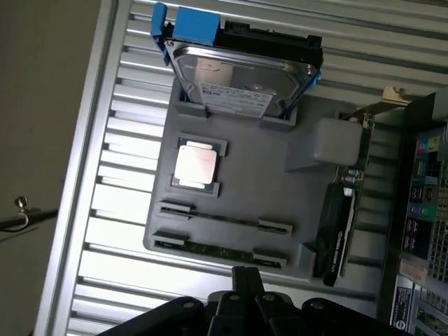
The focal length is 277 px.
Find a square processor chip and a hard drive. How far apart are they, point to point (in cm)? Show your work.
Square processor chip: at (195, 164), depth ≈ 30.3 cm
Hard drive: at (242, 80), depth ≈ 20.1 cm
Offset across the image ≈ 7.4 cm
Depth offset = 30.3 − 20.1 = 10.2 cm
Distance = √(offset across the image² + depth offset²) = √(7.4² + 10.2²) = 12.6 cm
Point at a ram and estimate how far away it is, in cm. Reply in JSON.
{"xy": [210, 249], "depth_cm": 30.2}
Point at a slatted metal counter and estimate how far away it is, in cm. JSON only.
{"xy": [126, 232], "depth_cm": 32.4}
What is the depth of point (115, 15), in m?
0.340
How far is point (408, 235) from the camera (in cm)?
29.4
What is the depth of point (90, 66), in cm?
33.1
